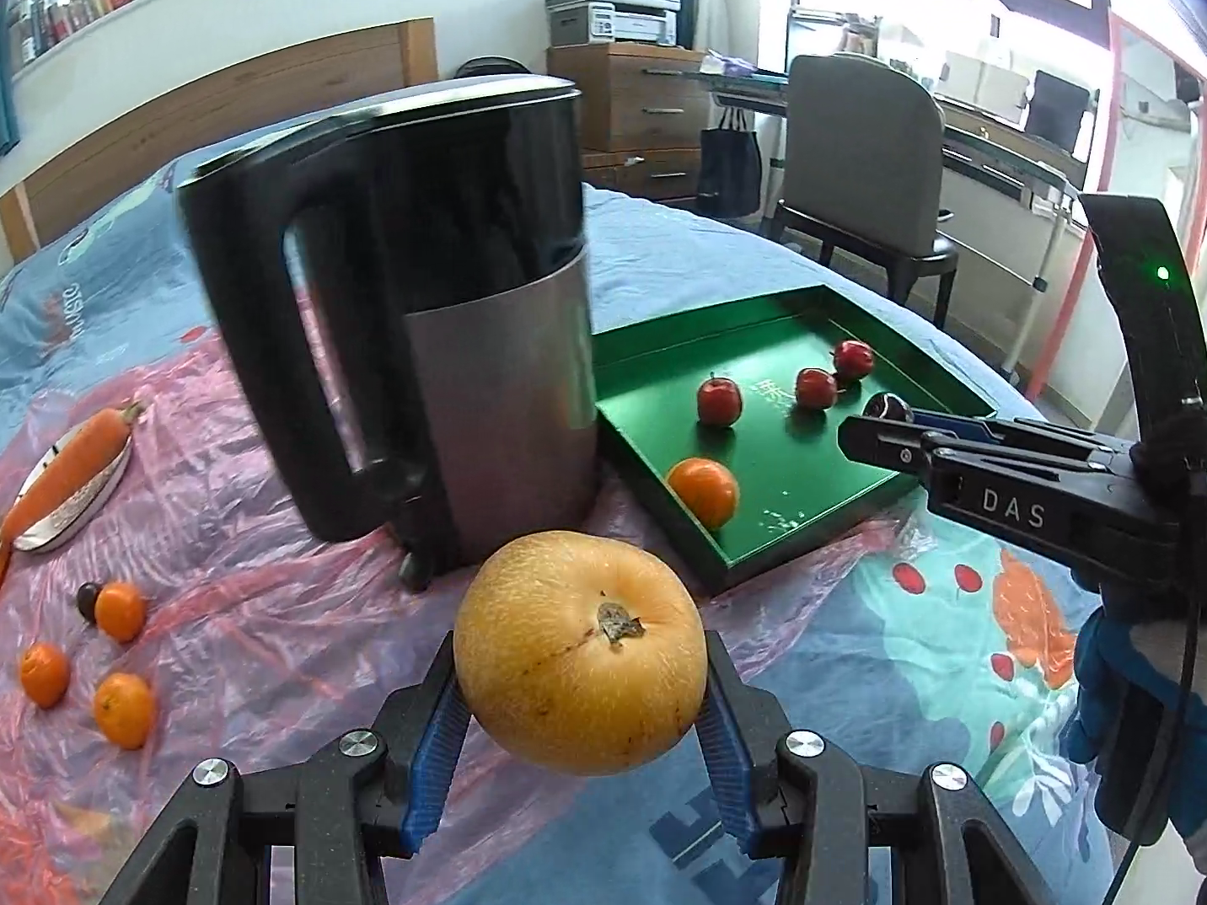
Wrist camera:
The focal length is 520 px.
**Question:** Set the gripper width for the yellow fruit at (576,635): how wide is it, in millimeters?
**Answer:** About 50 millimeters.

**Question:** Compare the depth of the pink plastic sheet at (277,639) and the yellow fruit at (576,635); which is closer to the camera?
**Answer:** The yellow fruit.

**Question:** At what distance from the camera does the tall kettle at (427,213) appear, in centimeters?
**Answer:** About 14.7 centimeters.

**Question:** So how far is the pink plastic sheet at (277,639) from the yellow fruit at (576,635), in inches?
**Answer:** About 9.1 inches.

